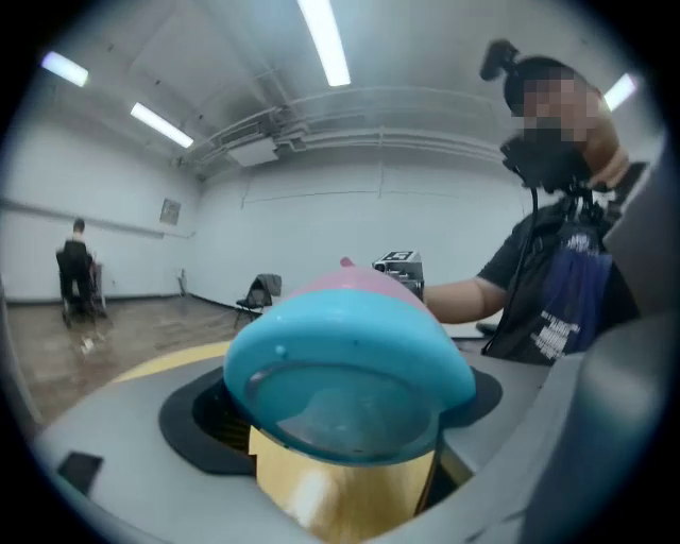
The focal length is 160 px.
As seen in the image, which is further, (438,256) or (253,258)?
(253,258)

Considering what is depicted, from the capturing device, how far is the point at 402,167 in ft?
7.642

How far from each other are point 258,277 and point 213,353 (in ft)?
6.206

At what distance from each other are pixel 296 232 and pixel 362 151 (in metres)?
1.879

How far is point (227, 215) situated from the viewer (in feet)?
10.129

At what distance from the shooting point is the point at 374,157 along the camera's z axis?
7.990 ft

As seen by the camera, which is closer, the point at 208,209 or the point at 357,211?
the point at 357,211

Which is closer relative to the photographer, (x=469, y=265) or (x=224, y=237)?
(x=469, y=265)

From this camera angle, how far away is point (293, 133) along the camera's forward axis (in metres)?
2.130

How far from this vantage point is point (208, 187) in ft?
10.904

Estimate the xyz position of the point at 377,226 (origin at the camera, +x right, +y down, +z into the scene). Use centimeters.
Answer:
(58.9, -65.0, 240.7)

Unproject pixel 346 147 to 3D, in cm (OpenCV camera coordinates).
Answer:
(13.3, -224.8, 254.7)

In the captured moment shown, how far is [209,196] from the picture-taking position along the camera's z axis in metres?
3.287

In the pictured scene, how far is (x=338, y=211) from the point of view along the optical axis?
2.549 metres

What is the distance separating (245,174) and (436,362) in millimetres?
4280

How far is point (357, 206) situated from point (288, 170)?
5.320ft

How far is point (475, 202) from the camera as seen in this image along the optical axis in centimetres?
203.4
